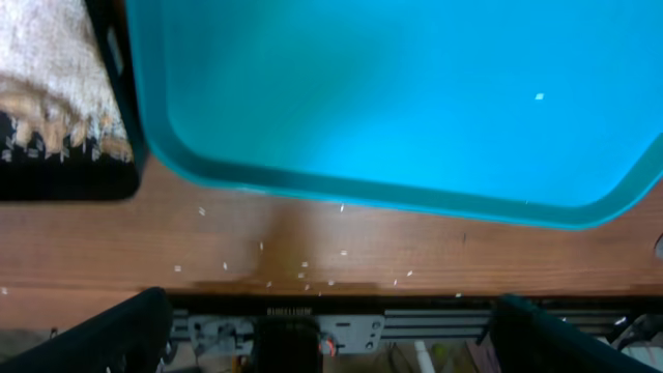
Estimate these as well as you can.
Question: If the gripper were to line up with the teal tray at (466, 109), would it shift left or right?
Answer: right

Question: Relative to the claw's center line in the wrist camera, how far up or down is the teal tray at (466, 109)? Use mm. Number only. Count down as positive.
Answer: -15

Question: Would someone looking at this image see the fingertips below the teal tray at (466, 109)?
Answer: yes

